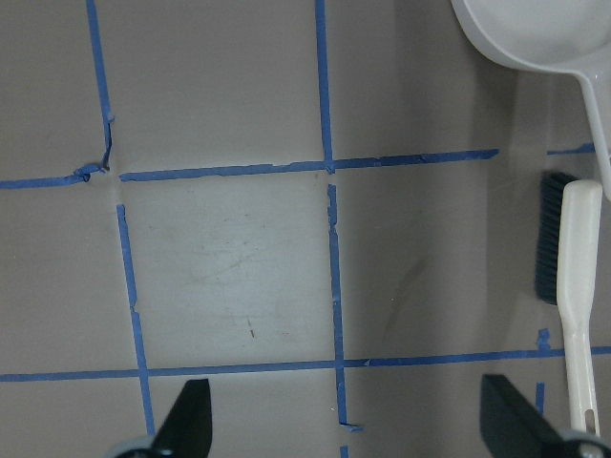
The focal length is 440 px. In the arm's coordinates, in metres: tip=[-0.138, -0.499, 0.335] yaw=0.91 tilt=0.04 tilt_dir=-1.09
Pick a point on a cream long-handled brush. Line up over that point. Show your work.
Cream long-handled brush: at (567, 250)
Spot straight below the gripper: (326, 235)
Error right in the image ≈ 0.242 m
Error up in the image ≈ -0.010 m
Image right, in the arm's axes = (cos(yaw), sin(yaw)) = (cos(0.91), sin(0.91)) = (0.614, 0.790)
Image up, in the arm's axes = (-sin(yaw), cos(yaw)) = (-0.790, 0.614)
Move = error right × image right + error up × image up = 0.242 × (0.614, 0.790) + (-0.010) × (-0.790, 0.614) = (0.156, 0.185) m
New position = tip + move = (-0.138, -0.499) + (0.156, 0.185) = (0.018, -0.314) m
Length of the move = √(0.156² + 0.185²) = 0.242 m
Lined up to begin with (within 0.02 m)? 0.242 ≥ 0.02, so no
